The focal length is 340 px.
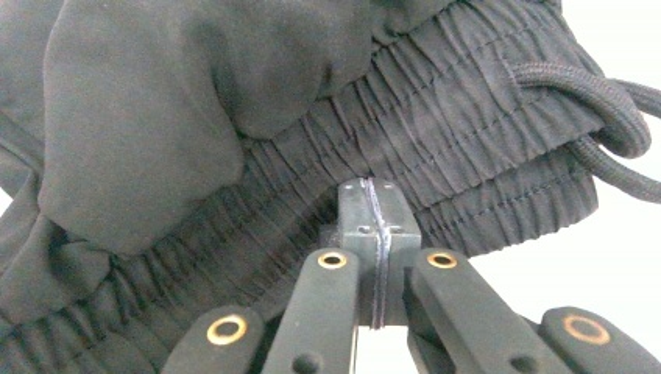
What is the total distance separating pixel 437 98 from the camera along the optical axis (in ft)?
0.300

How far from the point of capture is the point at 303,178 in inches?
3.93

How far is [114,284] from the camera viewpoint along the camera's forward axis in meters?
0.100

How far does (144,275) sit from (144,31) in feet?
0.224

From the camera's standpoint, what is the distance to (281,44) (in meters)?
0.084

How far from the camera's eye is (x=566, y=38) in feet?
0.292

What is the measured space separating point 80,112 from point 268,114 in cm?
4.9

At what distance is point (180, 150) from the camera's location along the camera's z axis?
90mm

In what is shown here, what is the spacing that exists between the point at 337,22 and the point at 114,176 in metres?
0.070

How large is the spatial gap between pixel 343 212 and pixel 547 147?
2.19 inches

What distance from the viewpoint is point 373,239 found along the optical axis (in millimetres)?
72

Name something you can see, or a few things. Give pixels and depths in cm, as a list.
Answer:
- drawstring (600, 109): 8.5 cm
- elastic waistband (437, 147): 9.2 cm

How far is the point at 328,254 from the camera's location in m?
0.068

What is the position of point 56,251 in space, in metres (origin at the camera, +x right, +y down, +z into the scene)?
(-0.079, 0.019, 0.097)

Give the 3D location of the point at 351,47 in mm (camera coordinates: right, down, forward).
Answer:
(5, -36, 87)
